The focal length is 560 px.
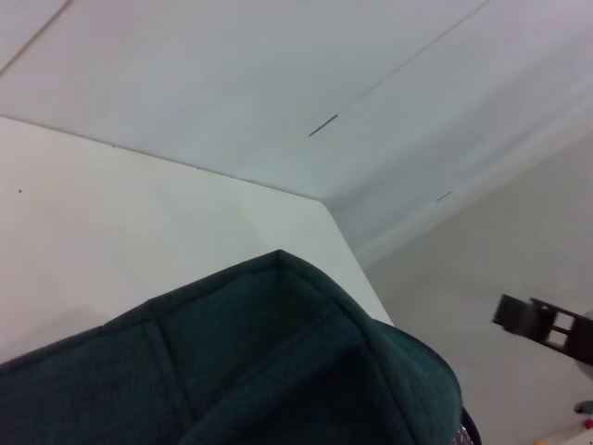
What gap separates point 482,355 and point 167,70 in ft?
3.85

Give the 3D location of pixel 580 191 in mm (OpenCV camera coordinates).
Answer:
(680, -79, 1338)

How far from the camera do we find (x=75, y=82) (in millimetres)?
426

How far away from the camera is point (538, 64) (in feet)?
2.67

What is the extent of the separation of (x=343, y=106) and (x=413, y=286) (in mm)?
878

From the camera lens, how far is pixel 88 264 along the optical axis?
1.348 feet

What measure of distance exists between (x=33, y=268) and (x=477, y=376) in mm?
1239

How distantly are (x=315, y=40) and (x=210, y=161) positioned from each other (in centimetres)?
19.1

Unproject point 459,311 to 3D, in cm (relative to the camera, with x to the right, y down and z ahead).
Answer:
(41.8, 21.4, 140.9)

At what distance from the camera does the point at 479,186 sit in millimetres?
1291

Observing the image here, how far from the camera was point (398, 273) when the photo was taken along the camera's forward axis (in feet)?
4.78

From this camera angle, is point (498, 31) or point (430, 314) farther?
point (430, 314)

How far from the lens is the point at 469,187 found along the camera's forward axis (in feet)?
4.16

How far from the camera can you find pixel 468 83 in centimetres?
76.4

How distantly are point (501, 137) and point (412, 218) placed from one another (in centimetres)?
29.8

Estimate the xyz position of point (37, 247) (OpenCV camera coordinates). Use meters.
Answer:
(-0.169, 0.015, 0.381)

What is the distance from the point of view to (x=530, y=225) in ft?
4.48

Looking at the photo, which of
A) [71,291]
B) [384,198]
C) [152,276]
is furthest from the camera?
[384,198]

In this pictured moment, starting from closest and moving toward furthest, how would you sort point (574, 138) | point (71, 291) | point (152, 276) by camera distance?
1. point (71, 291)
2. point (152, 276)
3. point (574, 138)

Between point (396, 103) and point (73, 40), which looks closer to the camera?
point (73, 40)

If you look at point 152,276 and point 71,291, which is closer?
point 71,291

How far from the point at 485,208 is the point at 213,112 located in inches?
39.61

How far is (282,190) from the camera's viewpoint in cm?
81.4
